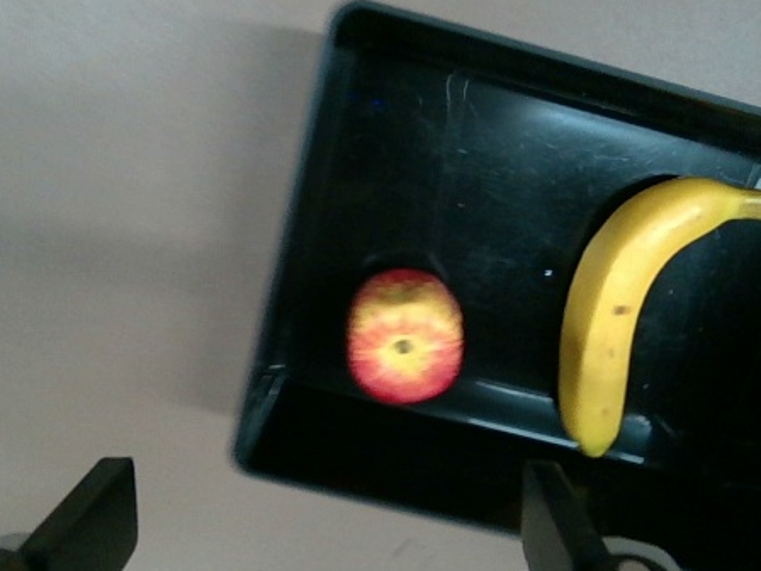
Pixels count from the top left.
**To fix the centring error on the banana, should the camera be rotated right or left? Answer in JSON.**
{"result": "right"}

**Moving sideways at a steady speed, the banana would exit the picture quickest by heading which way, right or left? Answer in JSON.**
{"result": "right"}

